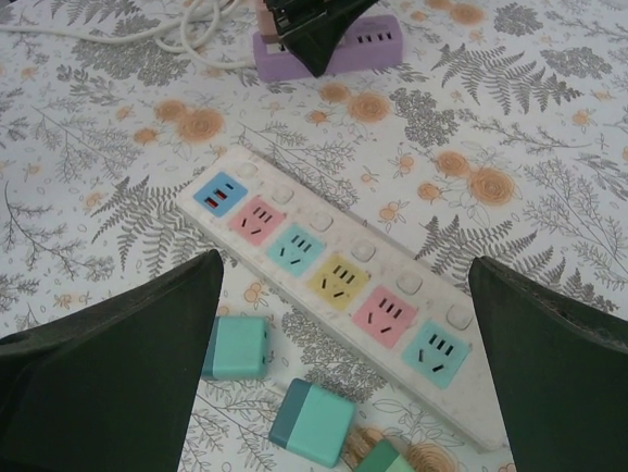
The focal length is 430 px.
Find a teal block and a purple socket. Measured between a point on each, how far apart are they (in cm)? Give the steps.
Teal block: at (237, 347), depth ≈ 29.4 cm
Purple socket: at (371, 45), depth ≈ 45.9 cm
Difference in the image plane ≈ 29.0 cm
Depth difference = 45.9 - 29.4 = 16.5 cm
Total distance = √(difference in the image plane² + depth difference²) = √(29.0² + 16.5²) = 33.4 cm
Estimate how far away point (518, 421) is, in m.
0.11
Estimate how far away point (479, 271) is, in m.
0.14
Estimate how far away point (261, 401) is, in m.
0.30
